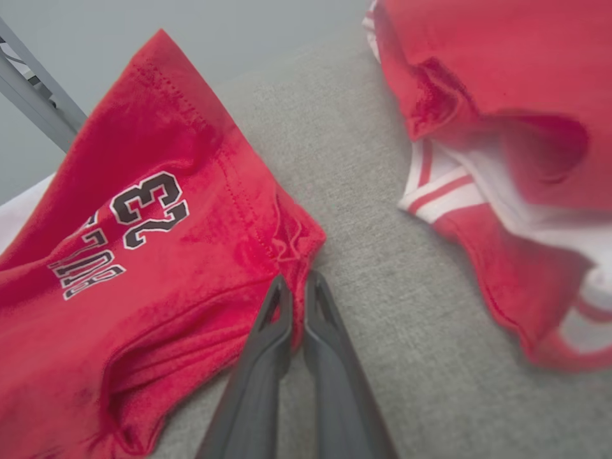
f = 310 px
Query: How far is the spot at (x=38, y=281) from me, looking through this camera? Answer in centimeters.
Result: 12.1 centimeters
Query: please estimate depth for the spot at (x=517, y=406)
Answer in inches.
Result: 2.8 inches
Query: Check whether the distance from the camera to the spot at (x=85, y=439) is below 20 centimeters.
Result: yes
